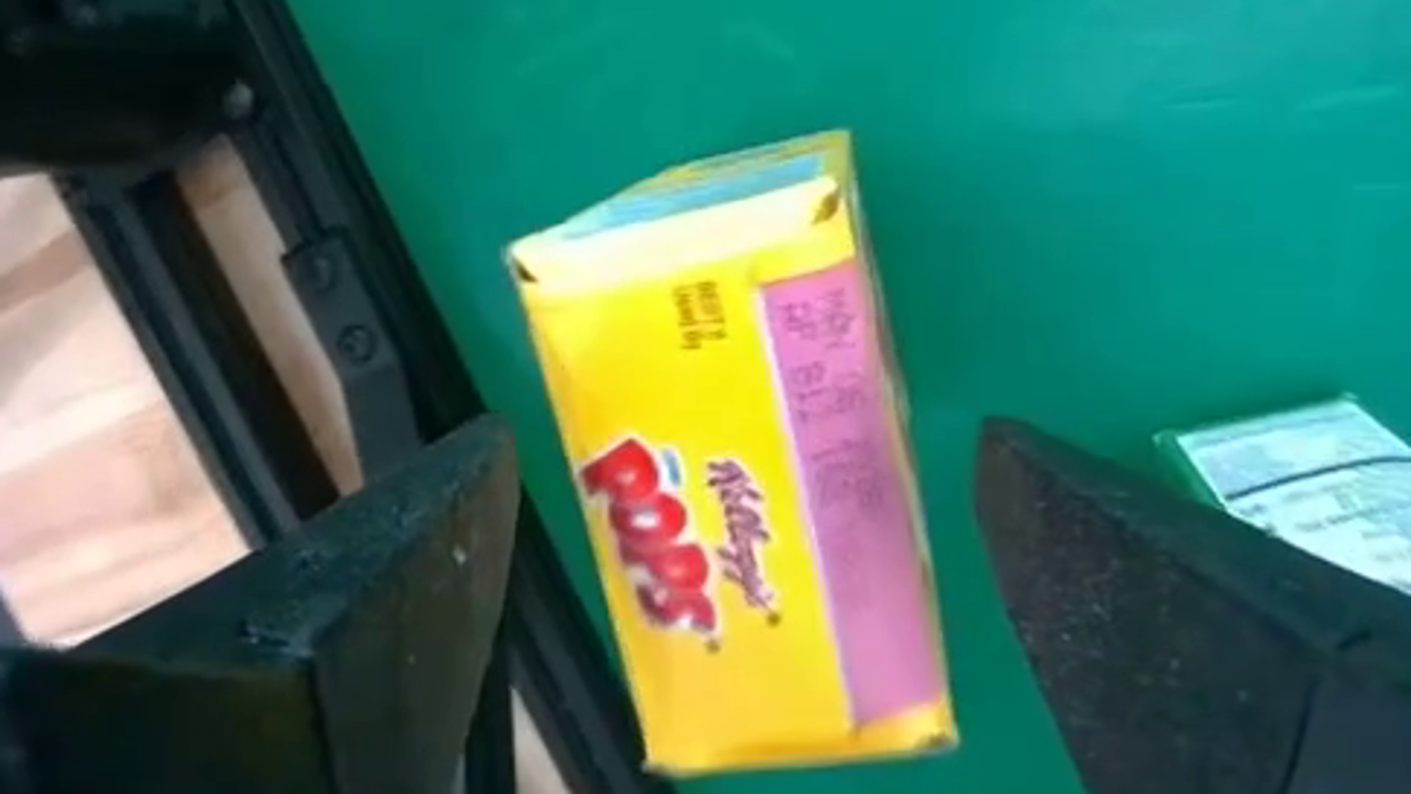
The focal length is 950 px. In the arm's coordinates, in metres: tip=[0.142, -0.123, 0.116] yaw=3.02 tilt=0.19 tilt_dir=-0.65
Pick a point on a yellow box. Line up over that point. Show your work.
Yellow box: pixel (740, 458)
Spot straight below the gripper: (758, 412)
Offset right in the image ≈ -0.002 m
Offset up in the image ≈ -0.007 m
Image right, in the arm's axes = (cos(yaw), sin(yaw)) = (cos(3.02), sin(3.02)) = (-0.993, 0.121)
Image up, in the arm's axes = (-sin(yaw), cos(yaw)) = (-0.121, -0.993)
Move = offset right × image right + offset up × image up = -0.002 × (-0.993, 0.121) + (-0.007) × (-0.121, -0.993) = (0.003, 0.007) m
Target = tip + move = (0.142, -0.123) + (0.003, 0.007) = (0.145, -0.116) m
Distance to move = √(0.003² + 0.007²) = 0.008 m
Already lined up (within 0.02 m)? 0.008 < 0.02, so yes
